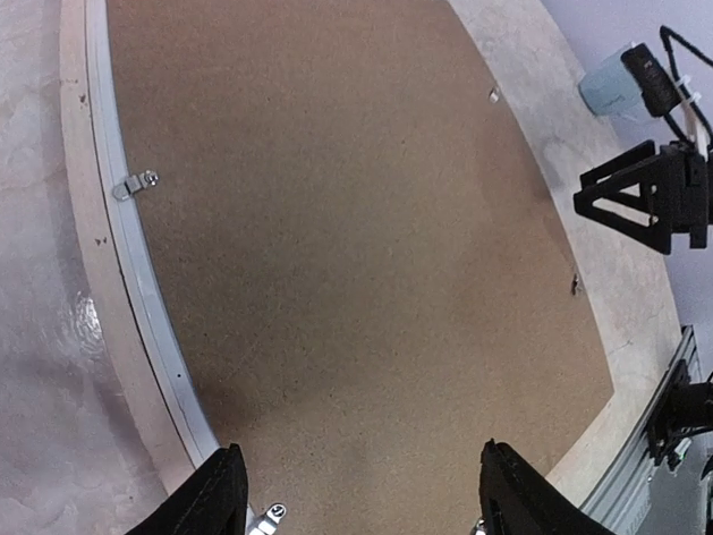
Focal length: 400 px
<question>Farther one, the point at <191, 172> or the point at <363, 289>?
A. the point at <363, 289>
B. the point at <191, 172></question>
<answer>A</answer>
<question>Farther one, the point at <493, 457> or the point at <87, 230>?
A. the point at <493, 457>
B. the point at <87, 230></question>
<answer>B</answer>
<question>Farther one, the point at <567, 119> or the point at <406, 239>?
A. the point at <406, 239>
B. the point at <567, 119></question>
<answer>B</answer>
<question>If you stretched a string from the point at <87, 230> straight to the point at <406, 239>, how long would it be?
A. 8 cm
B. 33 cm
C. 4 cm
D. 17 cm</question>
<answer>D</answer>
